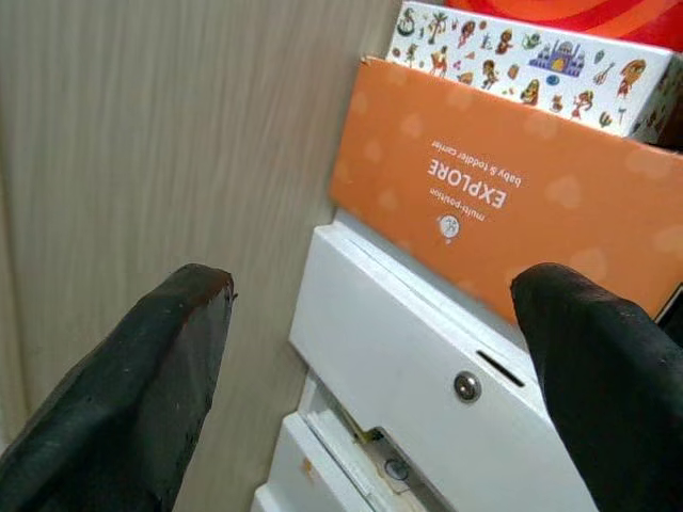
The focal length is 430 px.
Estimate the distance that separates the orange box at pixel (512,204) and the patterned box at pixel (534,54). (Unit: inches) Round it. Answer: around 4 in
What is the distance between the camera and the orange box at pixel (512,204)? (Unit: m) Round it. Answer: around 0.26 m
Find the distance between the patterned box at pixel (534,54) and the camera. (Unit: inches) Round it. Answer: around 11 in
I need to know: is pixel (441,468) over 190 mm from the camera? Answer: yep
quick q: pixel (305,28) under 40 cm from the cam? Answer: yep
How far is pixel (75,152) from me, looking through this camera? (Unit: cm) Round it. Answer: around 26 cm
